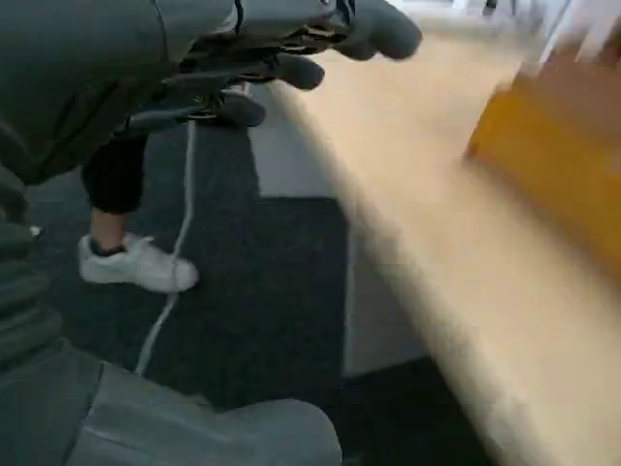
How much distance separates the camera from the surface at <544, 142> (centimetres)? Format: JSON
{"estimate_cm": 24.5}
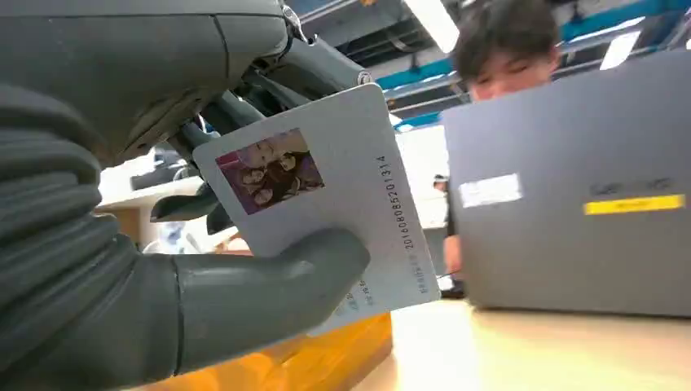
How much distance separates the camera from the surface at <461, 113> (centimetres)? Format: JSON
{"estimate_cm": 28.9}
